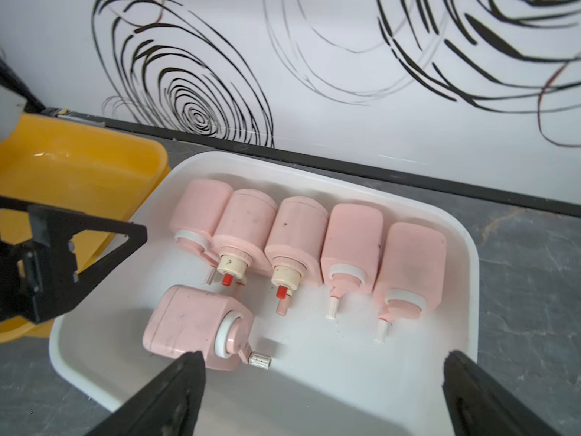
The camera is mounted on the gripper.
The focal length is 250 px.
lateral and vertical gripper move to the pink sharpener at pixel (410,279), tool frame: 7.4cm to the right, 4.8cm down.
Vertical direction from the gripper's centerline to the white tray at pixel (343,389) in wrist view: Down.
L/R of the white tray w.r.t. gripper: Right.
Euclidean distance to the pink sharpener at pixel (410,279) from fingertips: 13.9cm.
